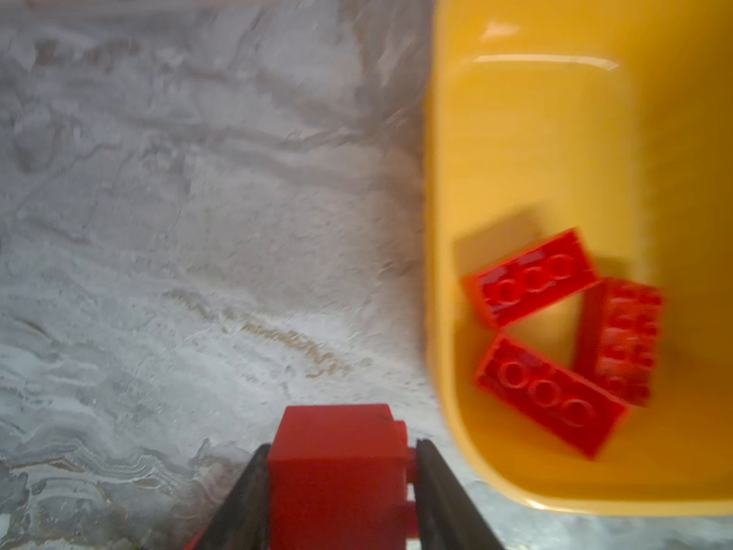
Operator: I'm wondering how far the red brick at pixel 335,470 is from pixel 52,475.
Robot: 21 cm.
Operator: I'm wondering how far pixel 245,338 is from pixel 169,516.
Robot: 11 cm.
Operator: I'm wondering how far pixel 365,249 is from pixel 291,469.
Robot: 13 cm.
